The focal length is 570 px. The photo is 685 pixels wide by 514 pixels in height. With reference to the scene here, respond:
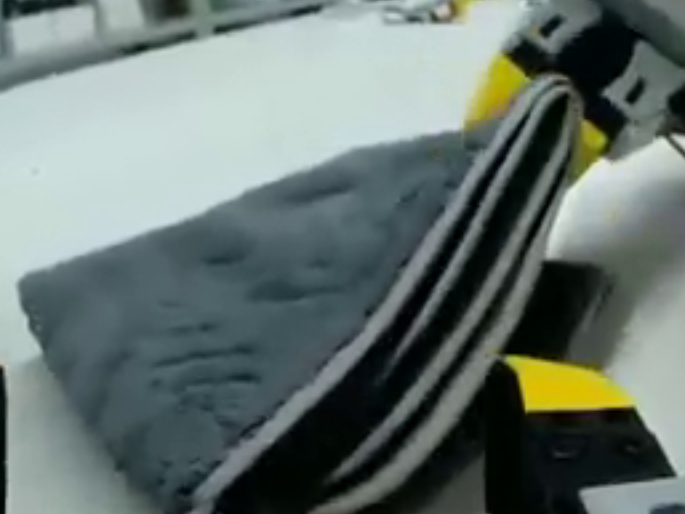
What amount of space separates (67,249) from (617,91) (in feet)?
1.037

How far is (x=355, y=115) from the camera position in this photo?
55.1cm

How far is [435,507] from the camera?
0.530 feet

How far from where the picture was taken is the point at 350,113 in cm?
56.0

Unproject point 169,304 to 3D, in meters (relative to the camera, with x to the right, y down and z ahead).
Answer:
(-0.056, 0.017, 0.180)

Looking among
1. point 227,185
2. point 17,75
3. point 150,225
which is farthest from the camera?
point 17,75

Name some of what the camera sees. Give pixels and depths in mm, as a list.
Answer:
- grey folded towel [177, 307]: 178 mm

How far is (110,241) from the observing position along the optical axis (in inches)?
13.12

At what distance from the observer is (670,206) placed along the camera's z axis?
12.22 inches

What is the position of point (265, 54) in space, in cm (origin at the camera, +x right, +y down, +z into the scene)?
(-13.4, -35.7, 95.0)

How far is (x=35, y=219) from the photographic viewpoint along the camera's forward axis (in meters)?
0.365

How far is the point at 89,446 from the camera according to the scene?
186mm

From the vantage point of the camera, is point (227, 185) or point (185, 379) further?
point (227, 185)

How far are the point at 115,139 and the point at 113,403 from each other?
450 millimetres

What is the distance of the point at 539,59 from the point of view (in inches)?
9.01

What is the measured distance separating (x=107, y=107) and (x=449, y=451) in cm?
65.5

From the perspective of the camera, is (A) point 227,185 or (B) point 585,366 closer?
(B) point 585,366

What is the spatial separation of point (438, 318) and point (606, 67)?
0.175 meters
